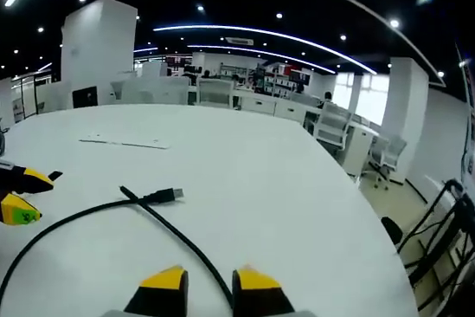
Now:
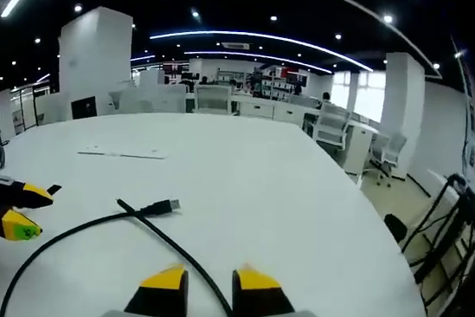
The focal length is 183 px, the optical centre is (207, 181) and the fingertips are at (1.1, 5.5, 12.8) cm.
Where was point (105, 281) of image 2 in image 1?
[105, 269]
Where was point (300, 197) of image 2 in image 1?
[301, 193]
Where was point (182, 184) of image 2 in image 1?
[184, 174]
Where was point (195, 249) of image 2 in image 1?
[199, 238]
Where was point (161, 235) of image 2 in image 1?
[164, 223]
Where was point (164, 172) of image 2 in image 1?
[166, 162]
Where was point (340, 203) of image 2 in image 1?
[339, 201]
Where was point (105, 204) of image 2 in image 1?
[108, 191]
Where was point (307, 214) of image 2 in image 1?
[308, 210]
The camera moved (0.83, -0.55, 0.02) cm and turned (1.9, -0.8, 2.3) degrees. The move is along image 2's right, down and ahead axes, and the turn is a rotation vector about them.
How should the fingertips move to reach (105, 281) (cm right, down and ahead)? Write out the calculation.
Match in image 1: (105, 269)
Lens distortion: too large to triangulate
Depth by eye ≈ 13.6 cm
Right of the camera ≈ -9.8 cm
Down from the camera ≈ 9.6 cm
From the fingertips = (right, down, depth) - fingertips = (-9.8, 9.6, 13.6) - (1.1, 5.5, 12.8) = (-10.9, 4.1, 0.8) cm
Would closing now pinch that exact spot? no
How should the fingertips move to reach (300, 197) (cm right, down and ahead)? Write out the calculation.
Match in image 1: (301, 193)
Lens distortion: small
Corrected for the turn = (301, 193) rotated by (-1.9, 0.8, -2.3) degrees = (305, 195)
Parallax in x = 305 - 300 = 5 px, too small to triangulate
Depth by eye ≈ 27.4 cm
Right of the camera ≈ 15.4 cm
Down from the camera ≈ 2.5 cm
From the fingertips = (right, down, depth) - fingertips = (15.4, 2.5, 27.4) - (1.1, 5.5, 12.8) = (14.3, -3.0, 14.6) cm
Would closing now pinch that exact spot? no
